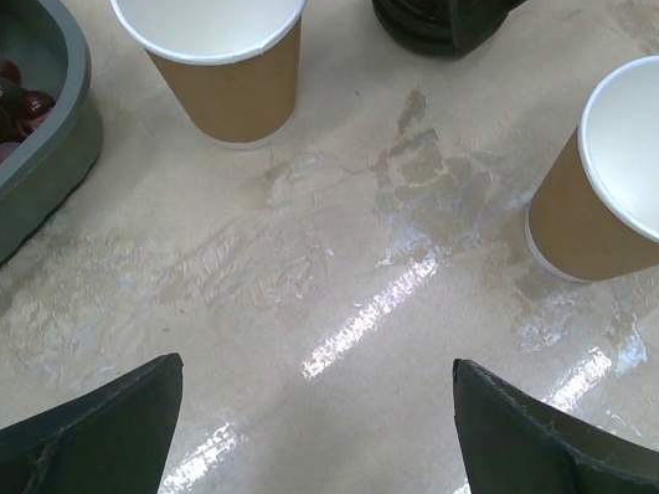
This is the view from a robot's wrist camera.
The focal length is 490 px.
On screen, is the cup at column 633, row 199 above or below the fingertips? above
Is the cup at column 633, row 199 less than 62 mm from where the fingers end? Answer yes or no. no
